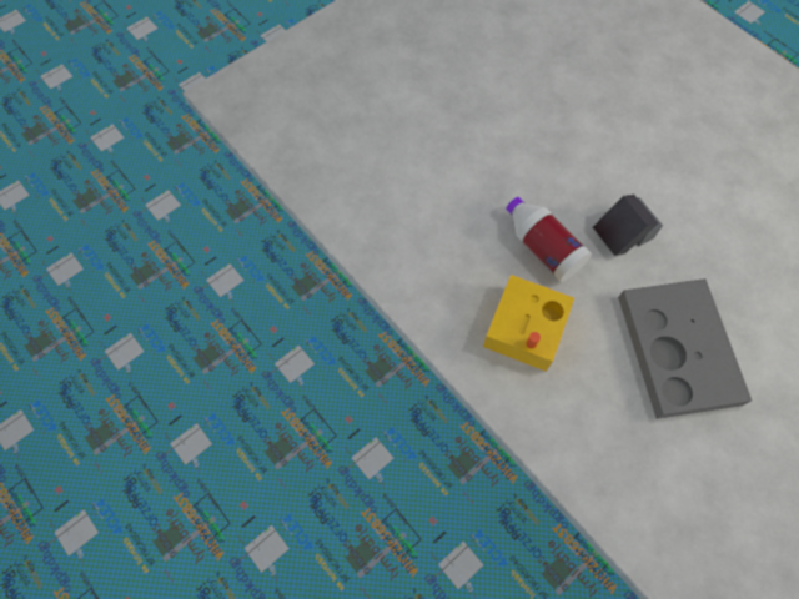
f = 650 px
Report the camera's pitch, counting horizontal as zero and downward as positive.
66 deg
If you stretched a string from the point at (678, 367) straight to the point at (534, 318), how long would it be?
23 centimeters
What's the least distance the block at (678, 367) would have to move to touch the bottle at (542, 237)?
7 centimeters
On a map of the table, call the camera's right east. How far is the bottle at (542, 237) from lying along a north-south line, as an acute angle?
37 deg
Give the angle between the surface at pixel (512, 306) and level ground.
0 deg
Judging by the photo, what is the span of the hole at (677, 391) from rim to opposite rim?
4 centimeters
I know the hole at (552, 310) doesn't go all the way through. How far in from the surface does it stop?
3 centimeters
